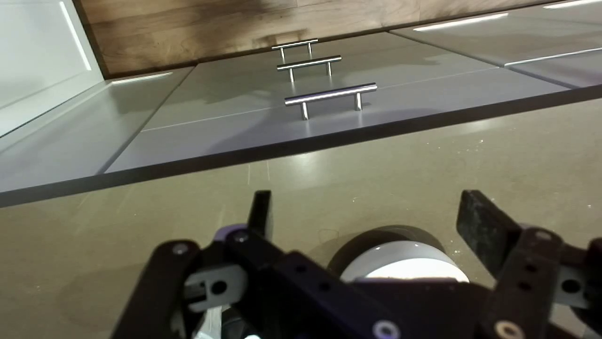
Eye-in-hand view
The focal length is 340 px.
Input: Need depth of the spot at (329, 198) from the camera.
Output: around 0.41 metres
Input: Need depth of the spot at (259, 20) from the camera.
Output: around 1.19 metres
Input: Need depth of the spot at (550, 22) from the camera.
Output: around 0.81 metres
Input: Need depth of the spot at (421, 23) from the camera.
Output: around 1.25 metres
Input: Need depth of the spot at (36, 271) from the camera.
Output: around 0.40 metres
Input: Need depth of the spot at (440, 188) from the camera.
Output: around 0.42 metres
